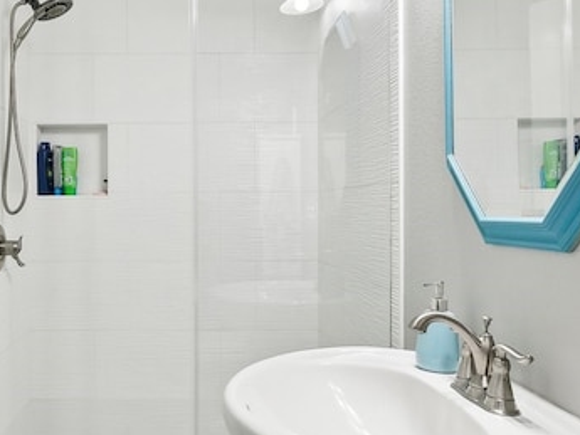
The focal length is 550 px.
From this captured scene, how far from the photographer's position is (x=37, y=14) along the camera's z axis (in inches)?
76.2

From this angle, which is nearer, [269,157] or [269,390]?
[269,390]

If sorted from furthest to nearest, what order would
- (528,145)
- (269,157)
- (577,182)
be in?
(269,157) > (528,145) > (577,182)

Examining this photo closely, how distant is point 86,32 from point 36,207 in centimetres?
78

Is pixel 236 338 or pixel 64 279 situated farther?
pixel 64 279

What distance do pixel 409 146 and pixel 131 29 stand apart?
133 cm

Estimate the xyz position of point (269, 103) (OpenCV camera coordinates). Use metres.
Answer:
(-0.07, -0.34, 1.64)

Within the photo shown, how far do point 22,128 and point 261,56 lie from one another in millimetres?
1150

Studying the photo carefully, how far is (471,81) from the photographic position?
4.24ft

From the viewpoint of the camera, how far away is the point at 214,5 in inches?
64.5

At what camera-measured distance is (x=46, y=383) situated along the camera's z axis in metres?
2.23

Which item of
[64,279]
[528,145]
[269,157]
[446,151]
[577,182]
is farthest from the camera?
[64,279]

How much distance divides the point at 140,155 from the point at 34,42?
66 cm

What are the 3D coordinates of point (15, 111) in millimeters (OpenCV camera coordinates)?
(-1052, -408, 1958)

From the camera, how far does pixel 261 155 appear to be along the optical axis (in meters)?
1.65

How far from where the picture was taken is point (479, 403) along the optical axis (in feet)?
3.33

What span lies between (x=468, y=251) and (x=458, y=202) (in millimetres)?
119

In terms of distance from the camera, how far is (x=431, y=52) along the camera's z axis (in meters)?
1.49

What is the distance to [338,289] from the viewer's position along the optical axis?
168 centimetres

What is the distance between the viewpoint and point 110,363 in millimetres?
2268

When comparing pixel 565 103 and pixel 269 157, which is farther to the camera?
pixel 269 157

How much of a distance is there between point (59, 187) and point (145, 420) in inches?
42.1

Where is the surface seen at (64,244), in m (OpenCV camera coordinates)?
(-0.97, 0.12, 2.24)
